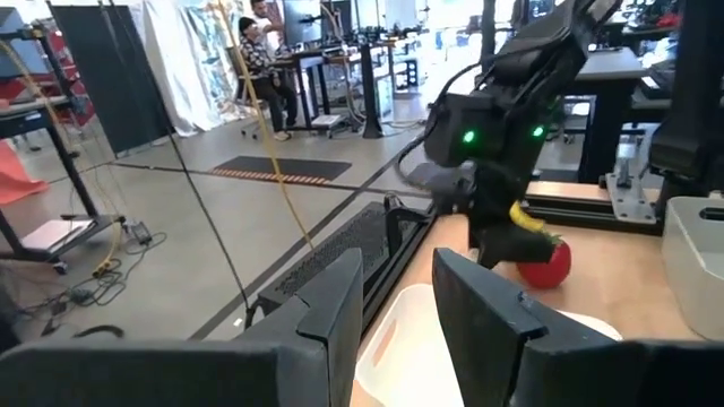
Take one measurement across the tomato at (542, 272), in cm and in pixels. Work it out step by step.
True span ~ 6.0 cm
Opposite edges: (526, 281), (570, 257)
Span in the image = sqrt((570 - 526)**2 + (281 - 257)**2) = 50 px
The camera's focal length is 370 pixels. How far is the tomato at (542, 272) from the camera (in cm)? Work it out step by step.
Distance from the camera = focal length * true span / span in the image = 370 * 6.0 / 50 = 44.4 cm
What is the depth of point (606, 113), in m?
0.88
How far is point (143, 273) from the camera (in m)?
2.14
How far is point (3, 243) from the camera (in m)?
2.23
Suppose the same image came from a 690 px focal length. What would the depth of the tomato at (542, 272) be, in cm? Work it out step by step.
Distance from the camera = focal length * true span / span in the image = 690 * 6.0 / 50 = 82.8 cm
